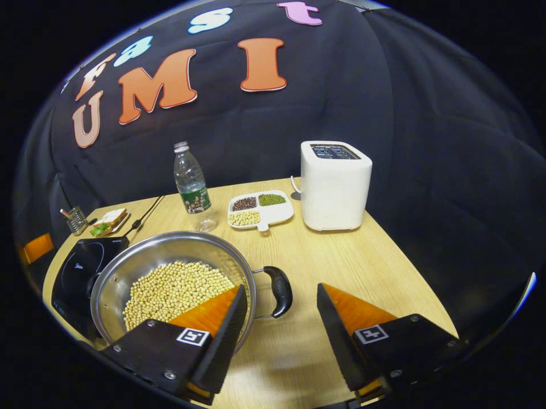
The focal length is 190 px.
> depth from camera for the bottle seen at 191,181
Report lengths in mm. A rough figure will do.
327 millimeters
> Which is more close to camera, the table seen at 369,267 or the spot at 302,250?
The table seen at 369,267
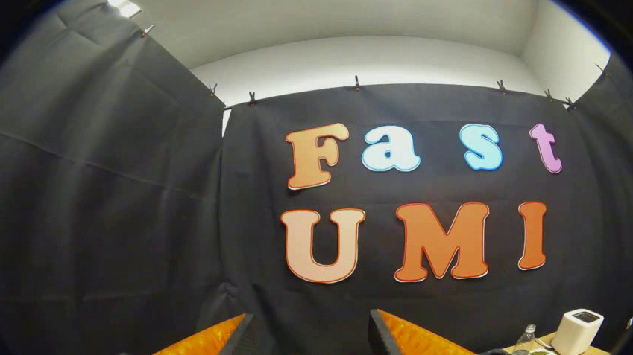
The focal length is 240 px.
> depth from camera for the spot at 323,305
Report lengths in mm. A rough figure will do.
789 millimeters
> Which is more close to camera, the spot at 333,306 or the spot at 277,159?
The spot at 333,306
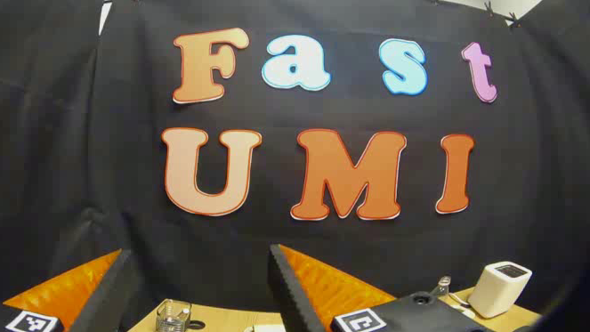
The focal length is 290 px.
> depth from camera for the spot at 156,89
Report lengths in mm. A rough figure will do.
891 millimeters
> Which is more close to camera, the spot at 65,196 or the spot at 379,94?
The spot at 65,196
